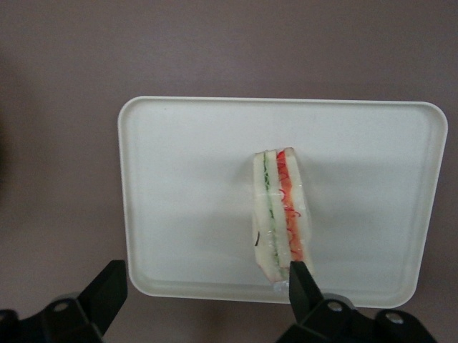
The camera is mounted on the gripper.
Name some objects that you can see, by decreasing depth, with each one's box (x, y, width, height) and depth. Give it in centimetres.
1. white plastic tray: [118, 96, 329, 212], 33.5 cm
2. wrapped sandwich: [253, 148, 60, 136], 28.4 cm

